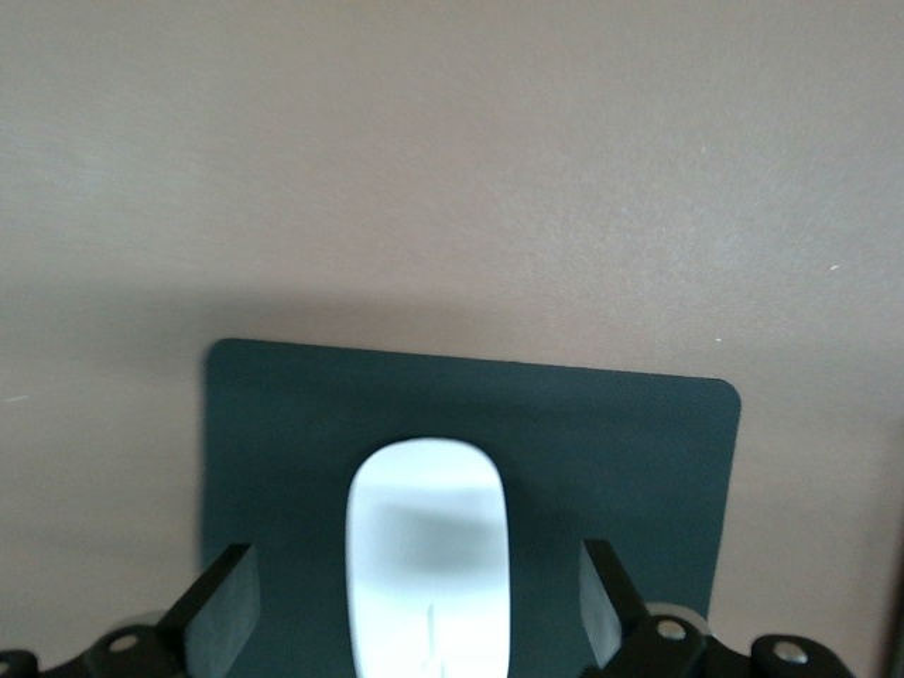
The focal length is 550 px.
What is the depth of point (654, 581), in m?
0.215
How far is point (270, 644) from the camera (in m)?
0.218
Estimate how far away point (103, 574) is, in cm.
21.3
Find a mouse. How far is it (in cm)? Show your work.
Position in the image: (425, 516)
Endpoints: (346, 557), (507, 557)
Size in the image = 507 - 346 = 161 px
Real size ~ 5.9 cm
Distance = focal length * real size / size in the image = 550 * 5.9 / 161 = 20.2 cm
